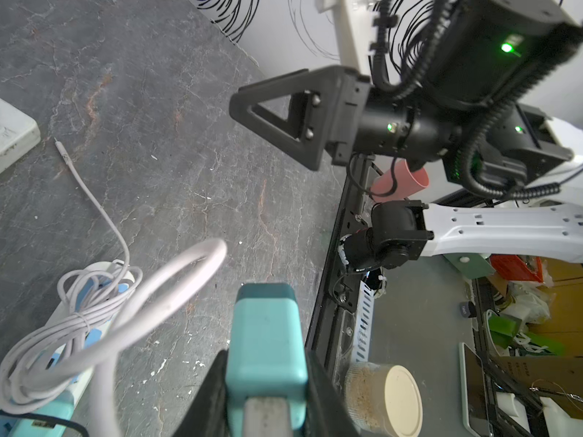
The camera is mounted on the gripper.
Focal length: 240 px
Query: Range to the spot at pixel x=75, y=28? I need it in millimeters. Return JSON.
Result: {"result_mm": 316}
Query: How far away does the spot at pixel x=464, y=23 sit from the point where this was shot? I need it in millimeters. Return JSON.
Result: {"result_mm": 169}
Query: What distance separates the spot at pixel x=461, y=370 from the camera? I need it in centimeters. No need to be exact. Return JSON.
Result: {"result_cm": 58}
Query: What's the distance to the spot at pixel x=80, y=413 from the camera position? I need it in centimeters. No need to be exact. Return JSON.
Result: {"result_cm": 20}
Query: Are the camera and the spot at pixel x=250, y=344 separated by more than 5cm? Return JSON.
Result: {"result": true}
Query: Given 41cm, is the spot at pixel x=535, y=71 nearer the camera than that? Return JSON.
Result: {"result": true}
